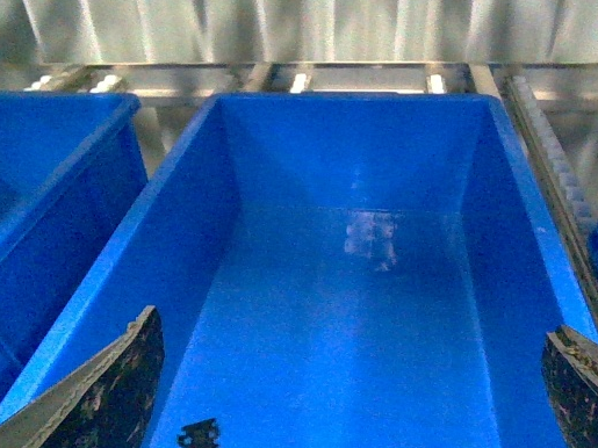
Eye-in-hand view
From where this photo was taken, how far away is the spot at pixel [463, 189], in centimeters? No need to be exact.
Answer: Around 65 cm.
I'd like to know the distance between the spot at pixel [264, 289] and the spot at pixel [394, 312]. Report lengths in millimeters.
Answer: Around 161 mm.
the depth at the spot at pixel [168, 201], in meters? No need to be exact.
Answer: Around 0.48 m.
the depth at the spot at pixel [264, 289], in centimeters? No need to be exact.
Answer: Around 57 cm.
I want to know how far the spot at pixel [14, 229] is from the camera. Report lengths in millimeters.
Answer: Around 408 mm.
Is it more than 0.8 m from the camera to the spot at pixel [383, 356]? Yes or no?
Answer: No.
